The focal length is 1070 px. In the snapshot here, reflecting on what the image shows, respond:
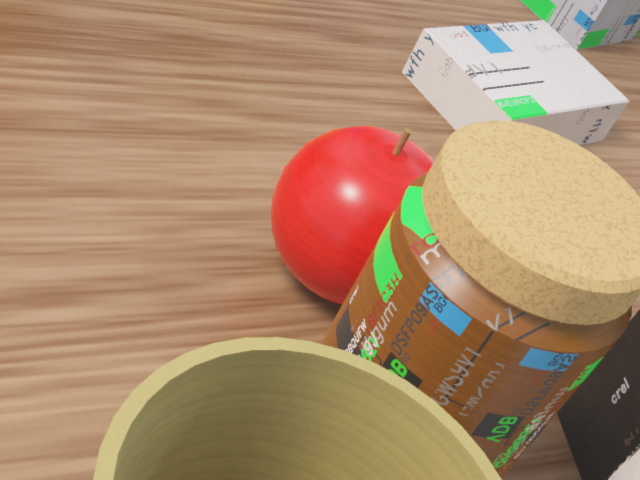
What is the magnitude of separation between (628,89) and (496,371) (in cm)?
38.6

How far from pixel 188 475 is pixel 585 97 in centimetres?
35.5

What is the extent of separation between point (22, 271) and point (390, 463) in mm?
175

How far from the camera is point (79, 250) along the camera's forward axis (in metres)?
0.36

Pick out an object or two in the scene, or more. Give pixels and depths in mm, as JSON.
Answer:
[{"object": "box", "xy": [513, 79], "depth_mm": 499}]

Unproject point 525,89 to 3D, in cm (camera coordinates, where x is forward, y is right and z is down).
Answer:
(49.6, 9.5, -7.0)

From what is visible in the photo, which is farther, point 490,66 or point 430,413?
point 490,66

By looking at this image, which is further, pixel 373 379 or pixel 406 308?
pixel 406 308

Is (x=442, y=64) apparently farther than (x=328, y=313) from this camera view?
Yes

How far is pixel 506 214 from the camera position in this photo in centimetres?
24.6

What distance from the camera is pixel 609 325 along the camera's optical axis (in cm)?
25.9

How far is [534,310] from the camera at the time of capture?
245mm

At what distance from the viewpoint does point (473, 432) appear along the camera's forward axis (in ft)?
0.89

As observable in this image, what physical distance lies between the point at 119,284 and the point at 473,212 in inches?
5.97

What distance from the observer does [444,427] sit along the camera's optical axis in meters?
0.20

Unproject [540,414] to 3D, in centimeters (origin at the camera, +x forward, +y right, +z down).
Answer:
(27.1, 5.6, 4.4)

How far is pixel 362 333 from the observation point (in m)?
0.28

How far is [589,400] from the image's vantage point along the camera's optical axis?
1.211 ft
